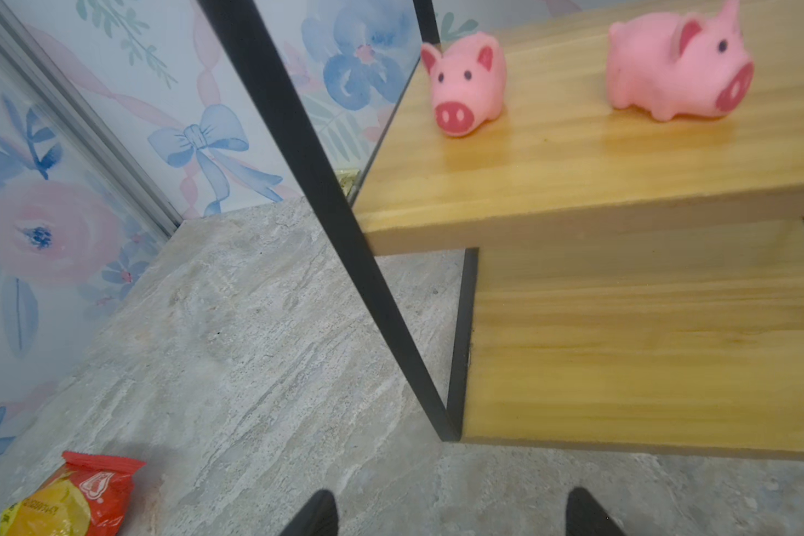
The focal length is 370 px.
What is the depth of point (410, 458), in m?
0.26
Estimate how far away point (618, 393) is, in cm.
24.4
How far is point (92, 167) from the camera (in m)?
0.51
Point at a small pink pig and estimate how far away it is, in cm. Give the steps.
Pixel: (680, 65)
Opposite edges: (666, 13), (688, 113)
Size in the image = √((688 - 666)² + (113 - 13)²) = 102 px
Real size ≈ 3.2 cm
Depth = focal length × real size / size in the image = 370 × 3.2 / 102 = 11.6 cm
